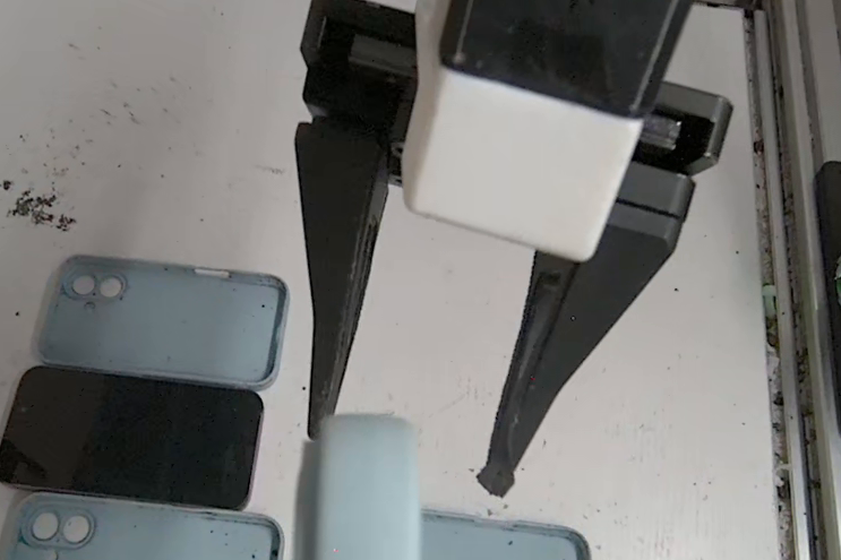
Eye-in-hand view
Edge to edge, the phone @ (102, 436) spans 3 inches.
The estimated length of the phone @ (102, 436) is 6 inches.
